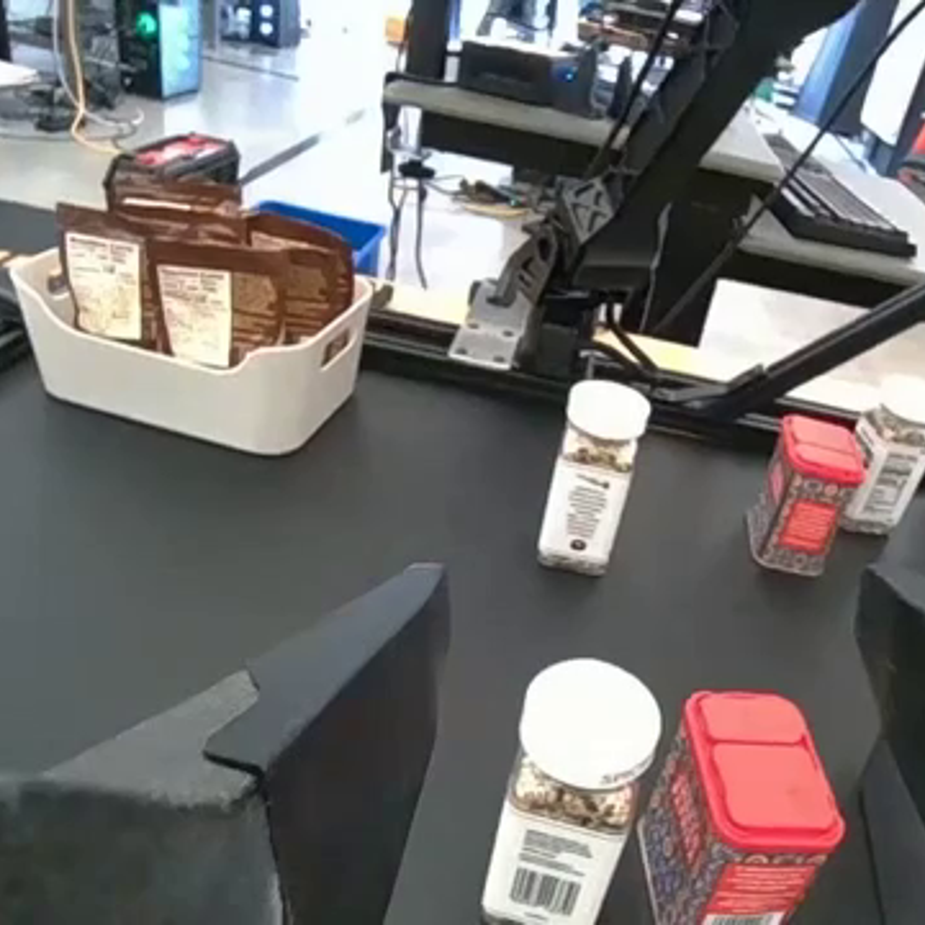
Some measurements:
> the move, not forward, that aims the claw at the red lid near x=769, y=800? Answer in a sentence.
Lining the jaws up with the red lid near x=769, y=800 requires a translation of 5.6 cm right and 14.8 cm down.
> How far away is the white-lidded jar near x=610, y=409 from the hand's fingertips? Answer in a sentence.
The straight-line distance between the gripper tips and the white-lidded jar near x=610, y=409 is 35.4 cm.
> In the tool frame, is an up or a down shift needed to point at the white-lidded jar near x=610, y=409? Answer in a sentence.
In the gripper's own frame, the vertical direction toward the white-lidded jar near x=610, y=409 is down.
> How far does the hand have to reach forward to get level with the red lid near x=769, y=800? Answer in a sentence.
The fingertips would draw level with the red lid near x=769, y=800 after a forward move of 13.3 cm.
